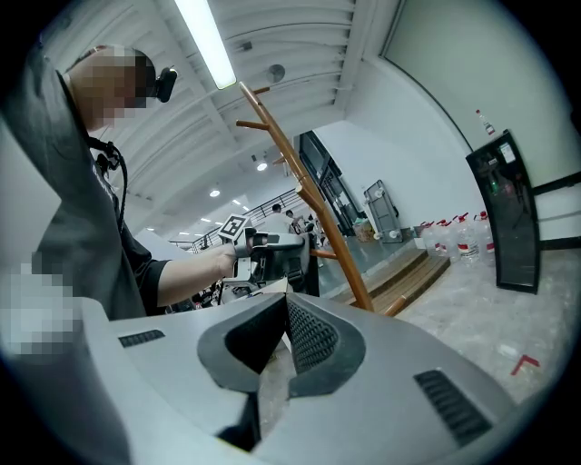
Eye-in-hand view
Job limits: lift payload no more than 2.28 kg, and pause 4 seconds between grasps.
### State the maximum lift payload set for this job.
The maximum lift payload is 2.28 kg.

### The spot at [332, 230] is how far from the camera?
0.30 m

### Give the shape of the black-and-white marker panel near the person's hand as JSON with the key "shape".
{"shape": "square"}

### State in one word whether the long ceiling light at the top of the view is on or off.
On

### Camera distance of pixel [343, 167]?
2.94 m

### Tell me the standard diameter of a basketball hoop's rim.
A standard basketball rim is 18 inches (about 46 cm) in diameter.

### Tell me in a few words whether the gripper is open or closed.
It looks nearly closed.

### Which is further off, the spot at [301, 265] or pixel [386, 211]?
pixel [386, 211]

